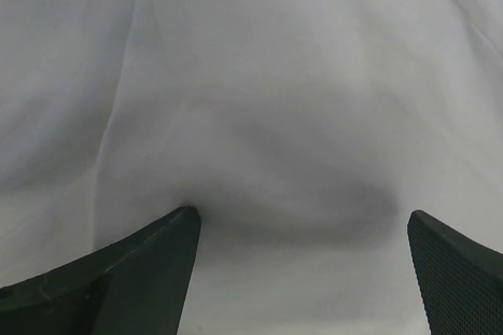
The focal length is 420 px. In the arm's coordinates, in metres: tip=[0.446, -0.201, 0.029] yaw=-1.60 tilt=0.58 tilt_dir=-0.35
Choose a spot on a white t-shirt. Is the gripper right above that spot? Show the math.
White t-shirt: pixel (306, 73)
Going straight down, the gripper lands at: (293, 205)
Offset right in the image ≈ 0.004 m
Offset up in the image ≈ 0.049 m
Image right, in the arm's axes = (cos(yaw), sin(yaw)) = (cos(-1.60), sin(-1.60)) = (-0.029, -1.000)
Image up, in the arm's axes = (-sin(yaw), cos(yaw)) = (1.000, -0.029)
Move = offset right × image right + offset up × image up = 0.004 × (-0.029, -1.000) + 0.049 × (1.000, -0.029) = (0.049, -0.005) m
Target = tip + move = (0.446, -0.201) + (0.049, -0.005) = (0.495, -0.206) m
Length of the move = √(0.049² + (-0.005)²) = 0.049 m
Lined up (within 0.02 m)? 0.049 ≥ 0.02, so no
